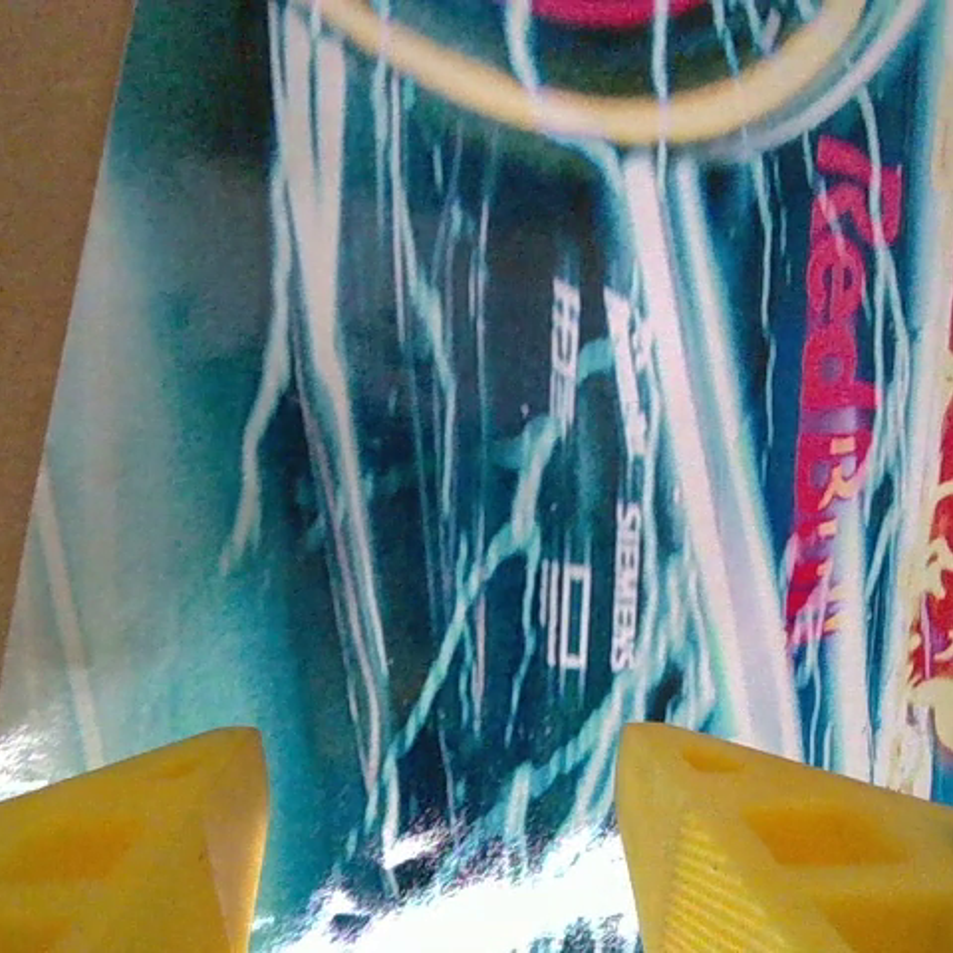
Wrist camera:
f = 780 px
**Question:** Hey, is the hand aimed at the glossy blue rectangular paper poster to within about 1 inch?
**Answer:** no

**Question:** Hey, is the hand aimed at the brown backing board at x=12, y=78 to within about 2 inches?
**Answer:** no

**Question:** 1 inch forward along the gripper axis — would that still leave it short of the brown backing board?
**Answer:** yes

**Question:** Teleop check — nudging the hand 0.9 inches forward, would it still be short of the glossy blue rectangular paper poster?
**Answer:** yes

